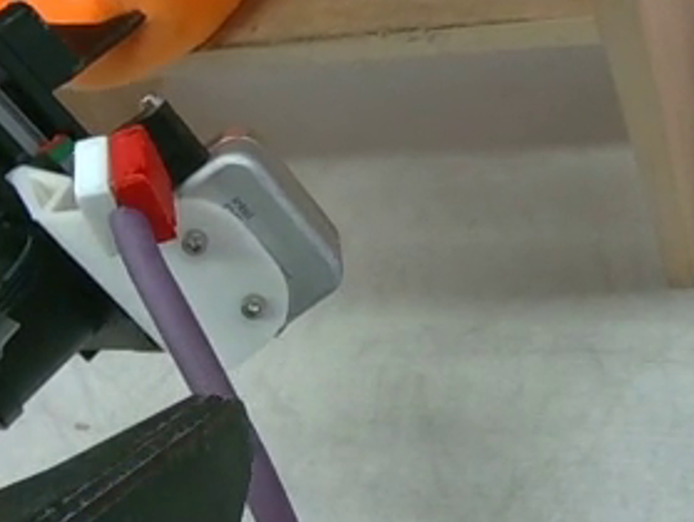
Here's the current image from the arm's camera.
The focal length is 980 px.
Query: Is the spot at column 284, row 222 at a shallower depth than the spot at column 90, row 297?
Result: Yes.
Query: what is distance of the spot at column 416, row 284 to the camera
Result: 567 mm.
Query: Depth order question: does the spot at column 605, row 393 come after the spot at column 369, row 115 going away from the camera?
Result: No.
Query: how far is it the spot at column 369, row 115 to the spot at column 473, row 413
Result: 221 mm.
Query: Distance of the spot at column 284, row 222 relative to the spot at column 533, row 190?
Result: 360 mm.
